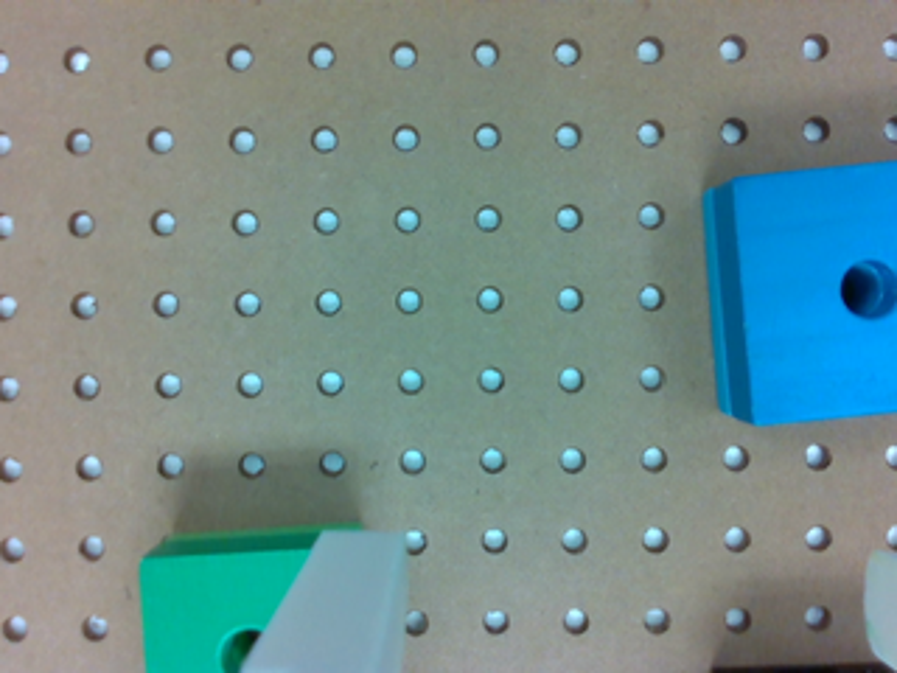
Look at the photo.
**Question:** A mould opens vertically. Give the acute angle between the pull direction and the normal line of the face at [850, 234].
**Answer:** 1°.

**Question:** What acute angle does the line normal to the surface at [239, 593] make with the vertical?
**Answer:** 0°.

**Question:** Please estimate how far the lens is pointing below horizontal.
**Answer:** 88°.

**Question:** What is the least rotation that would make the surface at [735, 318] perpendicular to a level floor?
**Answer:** 2°.

